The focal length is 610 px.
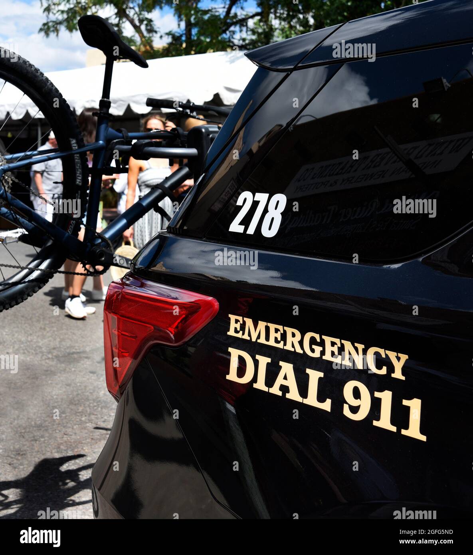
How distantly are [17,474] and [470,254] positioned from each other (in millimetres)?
2639

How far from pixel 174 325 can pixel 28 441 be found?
2.40m

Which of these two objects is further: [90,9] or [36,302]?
[90,9]

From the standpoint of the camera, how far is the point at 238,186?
56.3 inches

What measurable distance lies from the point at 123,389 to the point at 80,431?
2206 millimetres

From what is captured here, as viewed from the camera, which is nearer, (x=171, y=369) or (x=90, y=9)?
(x=171, y=369)

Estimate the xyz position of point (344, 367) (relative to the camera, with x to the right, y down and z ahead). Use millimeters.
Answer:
(208, 173, 1187)

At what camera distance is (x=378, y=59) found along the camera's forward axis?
4.26 feet

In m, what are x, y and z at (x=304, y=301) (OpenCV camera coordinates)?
(0.14, 0.05, 1.26)

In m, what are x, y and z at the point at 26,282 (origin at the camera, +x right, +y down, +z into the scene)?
(-0.90, 0.02, 2.63)

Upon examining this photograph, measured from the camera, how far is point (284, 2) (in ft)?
47.3

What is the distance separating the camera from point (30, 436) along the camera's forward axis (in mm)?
3488

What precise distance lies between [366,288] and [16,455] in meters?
2.64

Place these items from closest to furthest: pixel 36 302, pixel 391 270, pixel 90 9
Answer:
pixel 391 270 < pixel 36 302 < pixel 90 9

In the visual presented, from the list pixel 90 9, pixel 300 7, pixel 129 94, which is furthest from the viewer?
pixel 90 9

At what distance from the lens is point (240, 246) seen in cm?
142

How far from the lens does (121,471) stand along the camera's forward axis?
5.02 feet

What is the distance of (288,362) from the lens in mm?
1245

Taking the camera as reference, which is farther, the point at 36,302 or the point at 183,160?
the point at 36,302

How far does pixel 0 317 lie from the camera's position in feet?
20.1

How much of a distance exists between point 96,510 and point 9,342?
4082 millimetres

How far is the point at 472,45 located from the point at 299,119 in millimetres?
376

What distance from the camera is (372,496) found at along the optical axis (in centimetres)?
115
